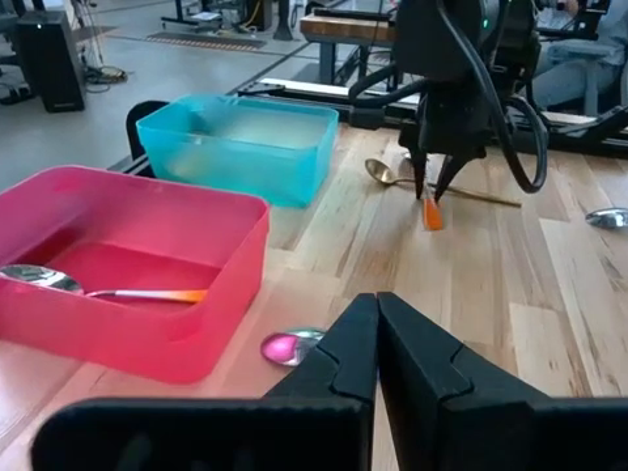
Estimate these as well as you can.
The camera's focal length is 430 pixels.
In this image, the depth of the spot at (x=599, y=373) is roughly twenty-six centimetres.
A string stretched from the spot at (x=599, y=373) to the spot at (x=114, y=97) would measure three hundred seventy centimetres.
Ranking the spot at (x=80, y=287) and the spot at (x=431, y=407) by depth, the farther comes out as the spot at (x=80, y=287).
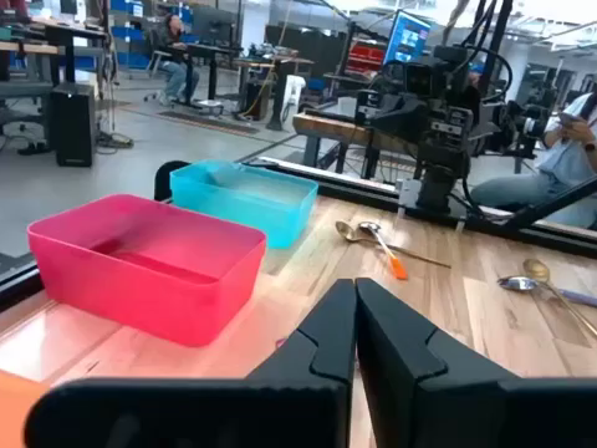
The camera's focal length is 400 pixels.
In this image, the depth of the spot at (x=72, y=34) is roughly three hundred fifty-seven centimetres.
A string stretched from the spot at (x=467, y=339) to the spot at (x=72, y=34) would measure four hundred nineteen centimetres.
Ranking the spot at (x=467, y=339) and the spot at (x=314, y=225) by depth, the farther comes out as the spot at (x=314, y=225).
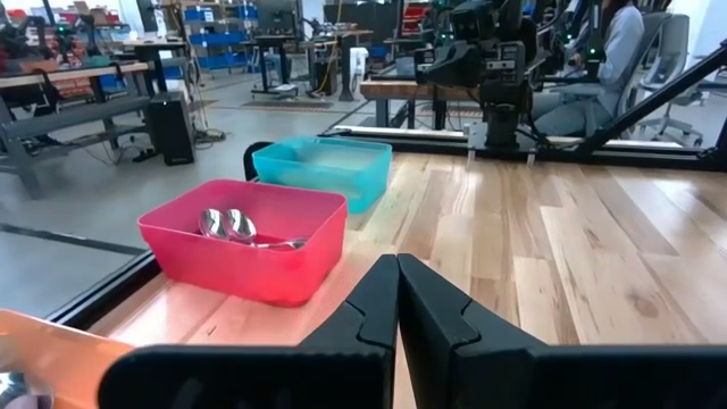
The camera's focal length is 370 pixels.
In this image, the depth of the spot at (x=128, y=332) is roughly thirty-one centimetres.
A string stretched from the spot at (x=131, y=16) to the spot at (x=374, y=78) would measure three hundred eighty-five centimetres.
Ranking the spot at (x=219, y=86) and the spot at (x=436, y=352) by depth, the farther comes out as the spot at (x=219, y=86).
